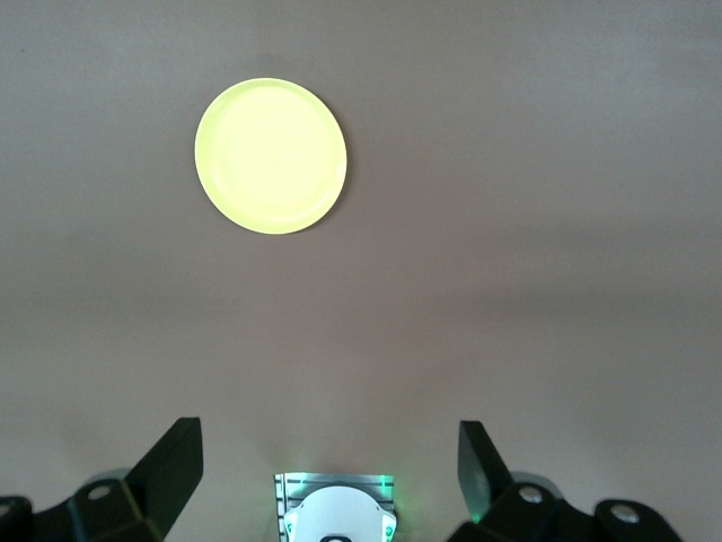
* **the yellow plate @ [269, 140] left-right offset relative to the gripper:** Left by 10.3 cm.
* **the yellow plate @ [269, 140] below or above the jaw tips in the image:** Above.
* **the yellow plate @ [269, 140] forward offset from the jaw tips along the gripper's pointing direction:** 39.9 cm.
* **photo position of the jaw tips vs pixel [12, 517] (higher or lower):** Higher.
